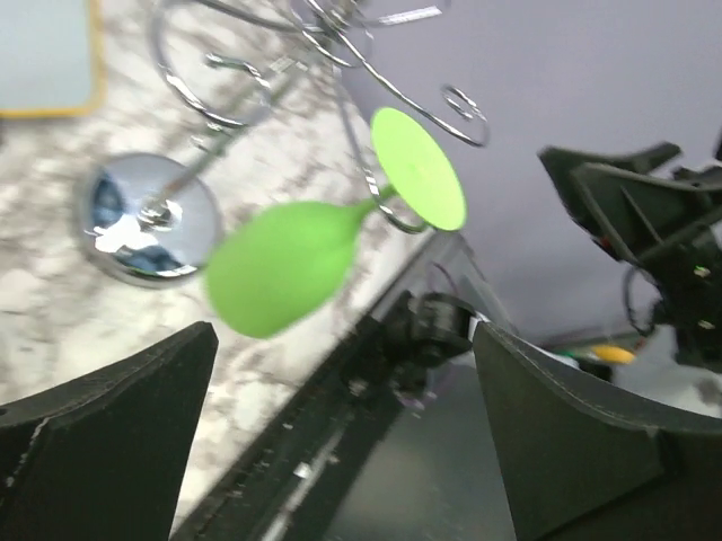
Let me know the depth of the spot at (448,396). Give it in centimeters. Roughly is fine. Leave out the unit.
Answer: 72
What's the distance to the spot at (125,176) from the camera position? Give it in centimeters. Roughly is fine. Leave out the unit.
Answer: 44
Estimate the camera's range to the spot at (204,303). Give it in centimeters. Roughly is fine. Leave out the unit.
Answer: 49
